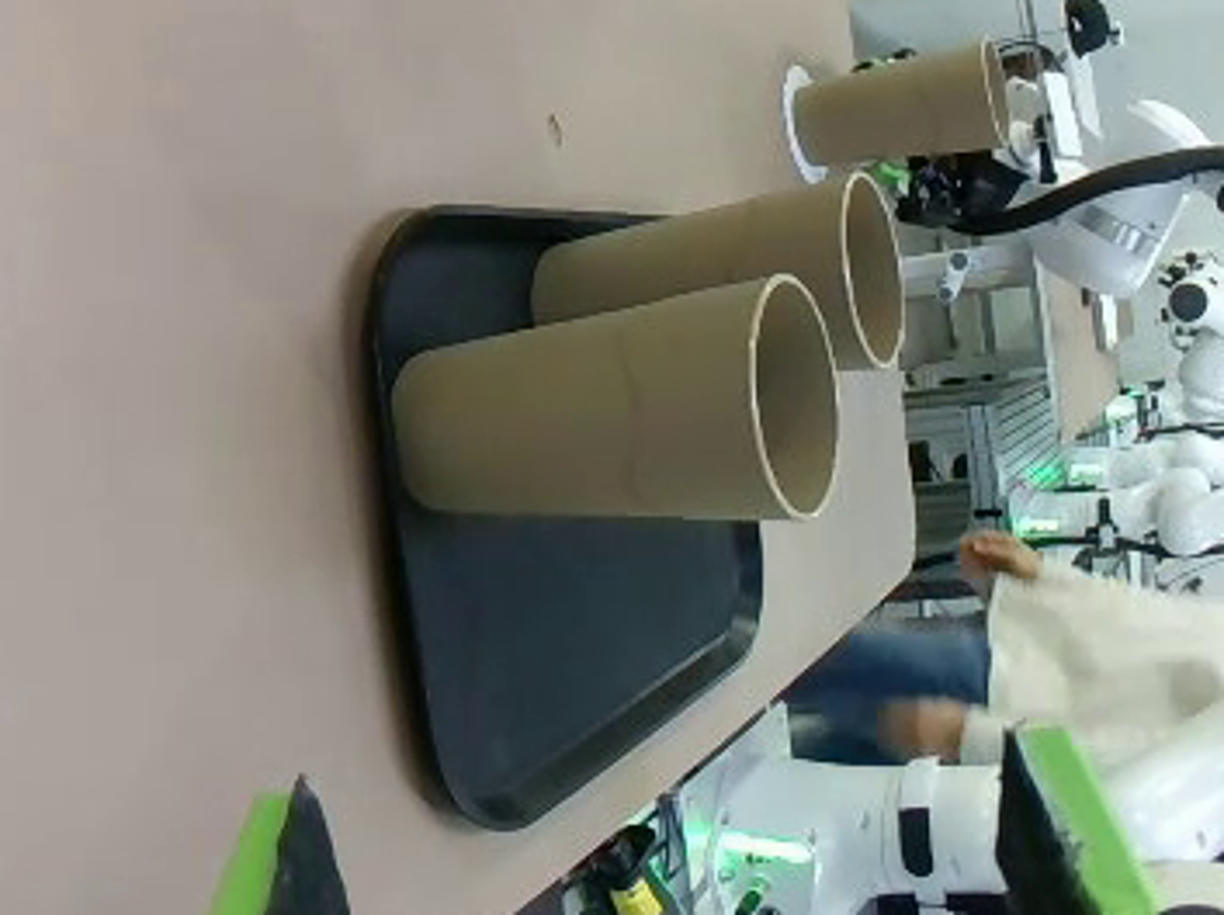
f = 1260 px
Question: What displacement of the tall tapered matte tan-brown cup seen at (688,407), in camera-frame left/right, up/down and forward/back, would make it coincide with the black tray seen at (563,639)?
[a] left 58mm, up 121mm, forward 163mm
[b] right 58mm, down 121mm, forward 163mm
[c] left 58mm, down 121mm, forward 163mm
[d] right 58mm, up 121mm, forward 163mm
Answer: [c] left 58mm, down 121mm, forward 163mm

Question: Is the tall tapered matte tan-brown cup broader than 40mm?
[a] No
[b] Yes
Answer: [b] Yes

